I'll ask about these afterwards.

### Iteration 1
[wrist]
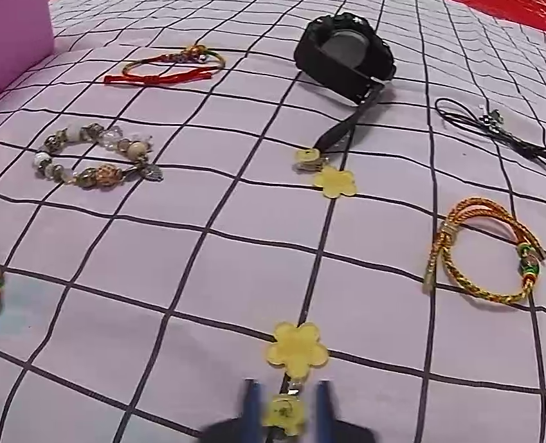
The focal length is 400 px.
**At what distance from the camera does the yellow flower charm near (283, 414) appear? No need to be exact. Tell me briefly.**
Estimated at 11 centimeters.

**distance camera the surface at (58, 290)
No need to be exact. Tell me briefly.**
Close to 14 centimeters.

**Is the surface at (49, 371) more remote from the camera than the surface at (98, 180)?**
no


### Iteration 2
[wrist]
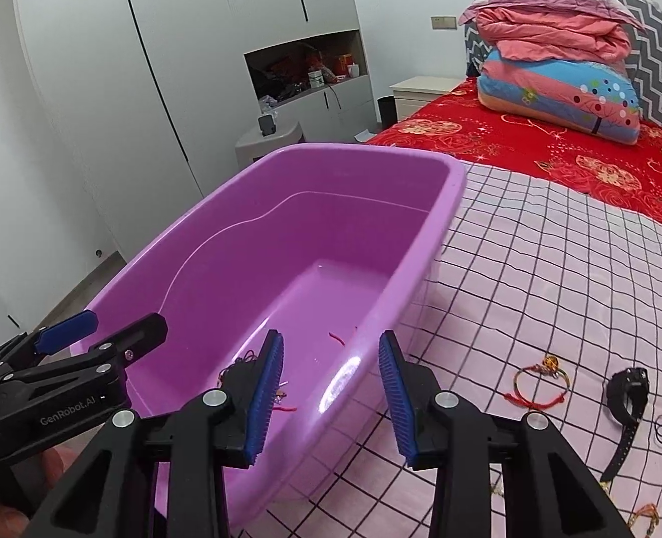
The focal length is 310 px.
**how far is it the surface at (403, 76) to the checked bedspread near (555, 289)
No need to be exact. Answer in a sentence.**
It comes to 209 centimeters.

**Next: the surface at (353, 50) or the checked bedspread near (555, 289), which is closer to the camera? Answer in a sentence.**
That would be the checked bedspread near (555, 289).

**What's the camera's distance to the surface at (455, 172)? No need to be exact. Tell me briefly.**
About 25 centimeters.


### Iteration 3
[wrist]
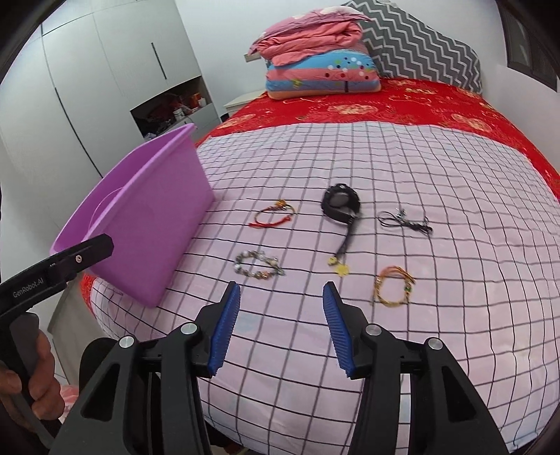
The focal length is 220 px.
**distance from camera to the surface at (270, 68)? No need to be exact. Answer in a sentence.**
It's roughly 92 centimeters from the lens.

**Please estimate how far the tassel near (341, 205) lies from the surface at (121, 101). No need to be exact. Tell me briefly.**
Looks like 187 centimeters.

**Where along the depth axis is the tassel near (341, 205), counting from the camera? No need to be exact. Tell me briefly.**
Roughly 36 centimeters.

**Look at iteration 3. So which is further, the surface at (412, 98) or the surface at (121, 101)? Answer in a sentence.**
It would be the surface at (121, 101).

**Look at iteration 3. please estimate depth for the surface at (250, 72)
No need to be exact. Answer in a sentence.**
It's about 167 centimeters away.

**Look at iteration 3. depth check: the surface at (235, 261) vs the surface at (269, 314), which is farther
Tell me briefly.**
The surface at (235, 261), by depth.

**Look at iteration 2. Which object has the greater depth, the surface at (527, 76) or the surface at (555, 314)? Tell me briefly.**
the surface at (527, 76)

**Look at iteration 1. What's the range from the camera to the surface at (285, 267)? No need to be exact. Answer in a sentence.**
Its depth is about 15 centimeters.

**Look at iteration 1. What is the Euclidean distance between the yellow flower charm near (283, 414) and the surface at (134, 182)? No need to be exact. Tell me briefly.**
Just about 13 centimeters.

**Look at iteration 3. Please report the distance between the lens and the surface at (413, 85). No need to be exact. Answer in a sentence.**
The depth is 99 centimeters.

